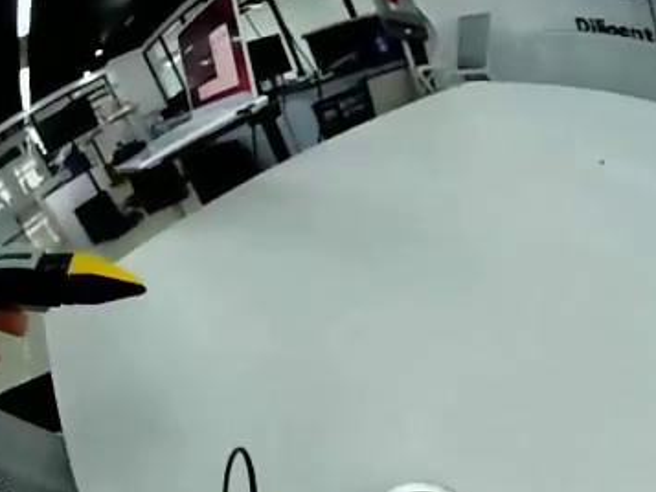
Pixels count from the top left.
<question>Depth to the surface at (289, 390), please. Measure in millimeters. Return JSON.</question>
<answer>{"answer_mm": 214}</answer>
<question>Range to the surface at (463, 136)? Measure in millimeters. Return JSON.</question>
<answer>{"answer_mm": 563}</answer>
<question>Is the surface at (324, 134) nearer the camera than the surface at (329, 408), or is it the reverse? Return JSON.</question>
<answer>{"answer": "surface at (329, 408)"}</answer>
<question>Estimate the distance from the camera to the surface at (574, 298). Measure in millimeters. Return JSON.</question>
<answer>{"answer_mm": 219}</answer>
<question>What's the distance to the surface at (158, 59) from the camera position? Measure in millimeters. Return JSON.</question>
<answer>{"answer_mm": 4720}</answer>
